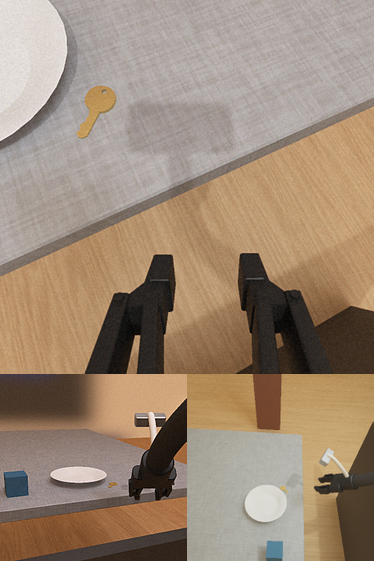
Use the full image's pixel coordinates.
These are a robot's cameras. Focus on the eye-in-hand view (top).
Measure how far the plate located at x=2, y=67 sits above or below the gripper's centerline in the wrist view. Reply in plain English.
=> In tool coordinates, the vertical delta from the gripper's pointing axis to the plate located at x=2, y=67 is 9.5 centimeters up.
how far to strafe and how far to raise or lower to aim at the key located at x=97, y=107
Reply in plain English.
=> Relative to where the gripper currently aims, the key located at x=97, y=107 lies 8.3 centimeters left and 7.0 centimeters up.
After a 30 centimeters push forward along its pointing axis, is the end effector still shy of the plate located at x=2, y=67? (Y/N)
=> N
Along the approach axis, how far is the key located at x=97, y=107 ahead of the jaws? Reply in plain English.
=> In the gripper's forward direction, the gap from the tips to the key located at x=97, y=107 measures 9.8 centimeters.
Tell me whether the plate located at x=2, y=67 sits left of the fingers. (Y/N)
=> Y
